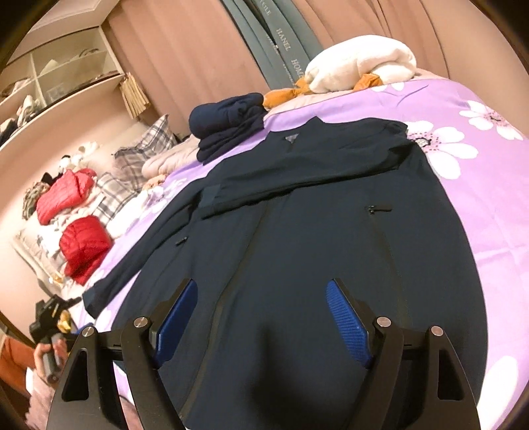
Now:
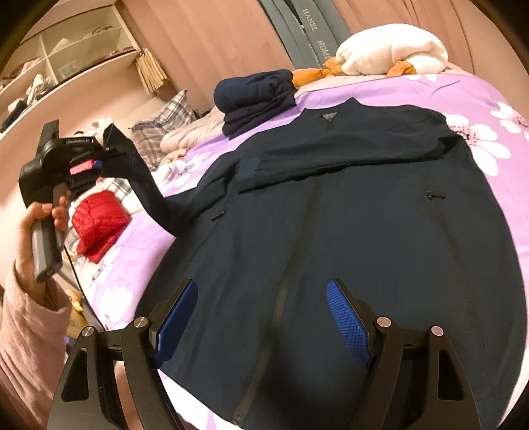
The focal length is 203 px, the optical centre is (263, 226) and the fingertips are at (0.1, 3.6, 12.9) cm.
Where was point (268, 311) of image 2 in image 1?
[208, 324]
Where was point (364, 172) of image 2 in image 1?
[309, 193]
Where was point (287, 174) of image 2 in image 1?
[242, 199]
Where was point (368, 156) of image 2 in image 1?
[316, 176]
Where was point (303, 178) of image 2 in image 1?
[255, 203]
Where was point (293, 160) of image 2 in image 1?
[247, 186]
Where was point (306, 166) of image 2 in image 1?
[258, 190]
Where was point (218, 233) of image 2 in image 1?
[179, 258]
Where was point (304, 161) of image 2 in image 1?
[256, 186]
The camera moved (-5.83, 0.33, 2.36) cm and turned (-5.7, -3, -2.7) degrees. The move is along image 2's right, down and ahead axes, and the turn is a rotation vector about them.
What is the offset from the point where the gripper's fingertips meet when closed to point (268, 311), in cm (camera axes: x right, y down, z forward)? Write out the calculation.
Same point in image 1: (208, 324)
Lens distortion: too large to triangulate
Depth ~ 18.7 cm
Right of the camera ~ 0.5 cm
Down from the camera ~ 8.2 cm
From the fingertips = (right, down, depth) - fingertips = (0.5, 8.2, 18.7) - (0.1, 3.6, 12.9) = (0.4, 4.6, 5.8) cm
Is that point where the fingertips would close? no
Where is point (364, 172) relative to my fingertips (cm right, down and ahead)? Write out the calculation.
Same point in image 1: (309, 193)
Lens distortion: too large to triangulate
Depth ~ 26.1 cm
Right of the camera ~ 14.6 cm
Down from the camera ~ -7.8 cm
From the fingertips = (right, down, depth) - fingertips = (14.6, -7.8, 26.1) - (0.1, 3.6, 12.9) = (14.5, -11.4, 13.2) cm
Is that point where the fingertips would close? no
